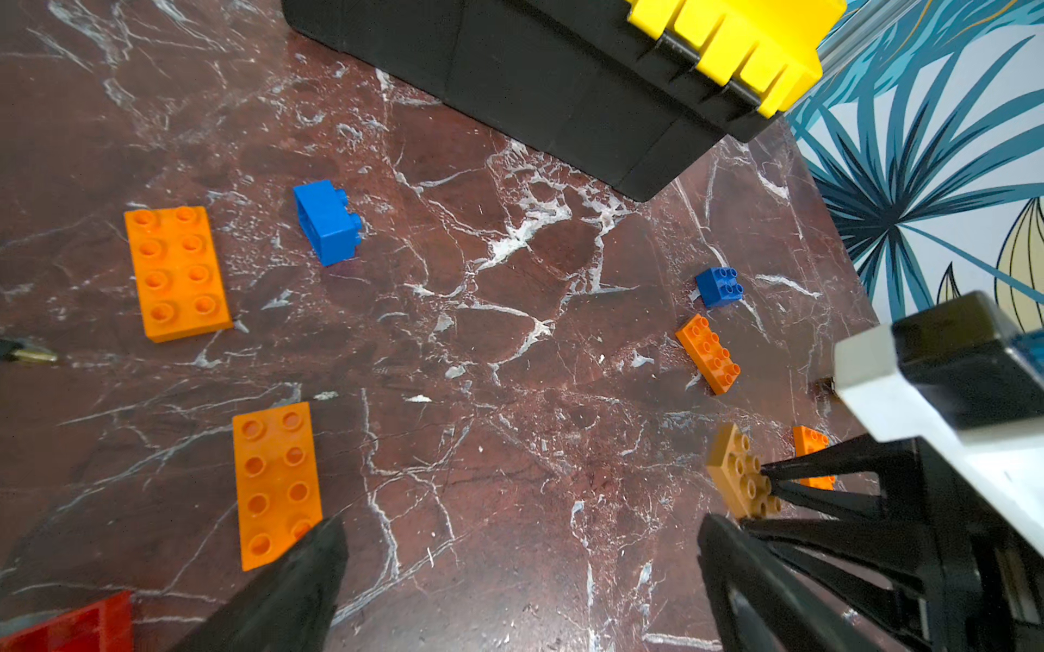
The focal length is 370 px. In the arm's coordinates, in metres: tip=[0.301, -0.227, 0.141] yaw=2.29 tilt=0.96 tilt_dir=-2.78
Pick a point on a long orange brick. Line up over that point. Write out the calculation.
Long orange brick: at (276, 485)
Going straight down, the gripper lands at: (416, 512)
Error right in the image ≈ -0.068 m
Error up in the image ≈ 0.012 m
Image right, in the arm's axes = (cos(yaw), sin(yaw)) = (cos(2.29), sin(2.29)) = (-0.659, 0.752)
Image up, in the arm's axes = (-sin(yaw), cos(yaw)) = (-0.752, -0.659)
Move = error right × image right + error up × image up = -0.068 × (-0.659, 0.752) + 0.012 × (-0.752, -0.659) = (0.036, -0.059) m
Goal = tip + move = (0.301, -0.227) + (0.036, -0.059) = (0.337, -0.286) m
Distance to move = √(0.036² + (-0.059)²) = 0.069 m
Lined up to begin with (within 0.02 m)? 0.069 ≥ 0.02, so no
